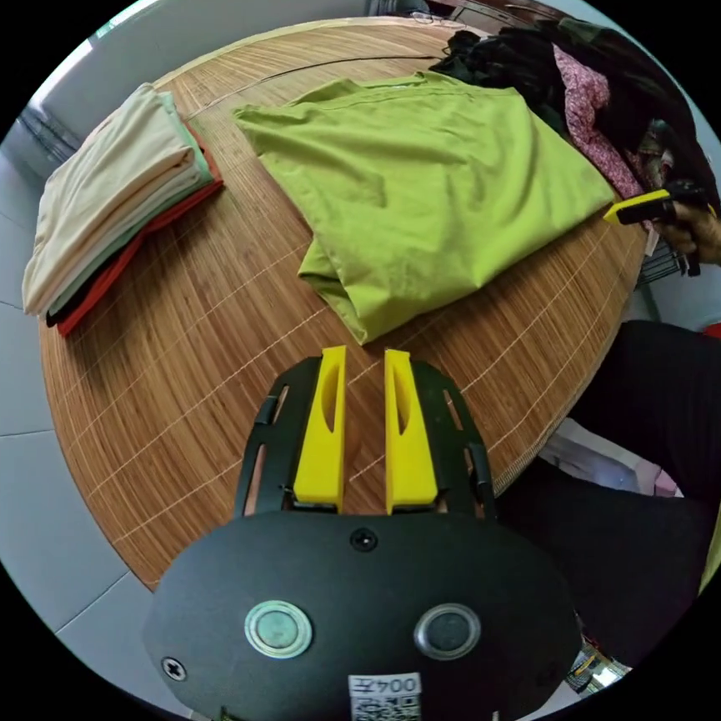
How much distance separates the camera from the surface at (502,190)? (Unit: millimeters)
227 millimeters

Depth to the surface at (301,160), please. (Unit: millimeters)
207 millimeters

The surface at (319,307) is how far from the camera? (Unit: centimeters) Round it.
21 centimeters

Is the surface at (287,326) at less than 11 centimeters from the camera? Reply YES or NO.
NO

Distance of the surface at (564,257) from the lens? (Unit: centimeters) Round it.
23 centimeters

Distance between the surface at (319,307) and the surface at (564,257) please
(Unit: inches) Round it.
13 inches

